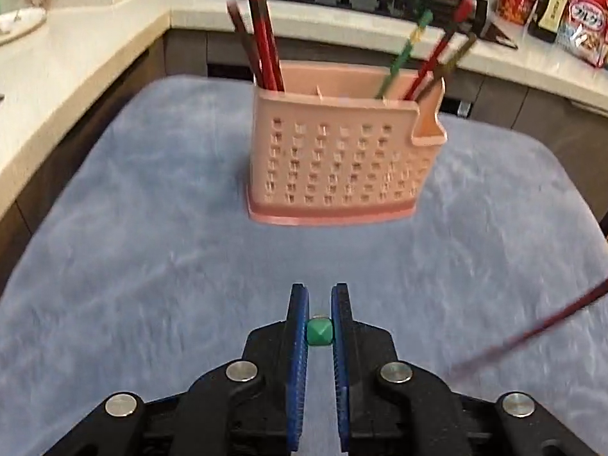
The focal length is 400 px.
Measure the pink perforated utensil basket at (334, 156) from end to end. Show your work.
True size ≈ 16.0 cm
Edge pixels: (343, 223), (354, 65)
Size in pixels = √((354 - 343)² + (223 - 65)²) = 158 px
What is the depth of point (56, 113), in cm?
39.4
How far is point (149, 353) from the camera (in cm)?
27.1
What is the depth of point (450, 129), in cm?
59.8
